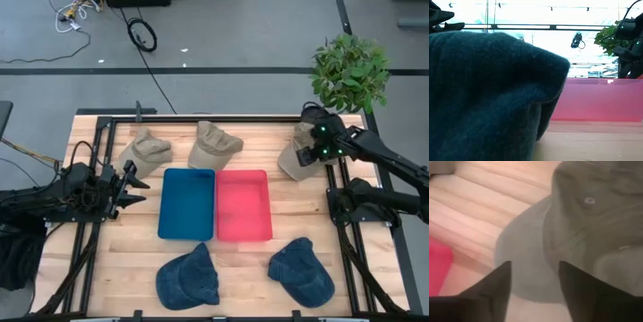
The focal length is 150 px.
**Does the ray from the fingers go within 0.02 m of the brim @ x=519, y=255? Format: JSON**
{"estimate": false}

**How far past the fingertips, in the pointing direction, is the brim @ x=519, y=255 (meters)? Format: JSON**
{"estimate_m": 0.099}

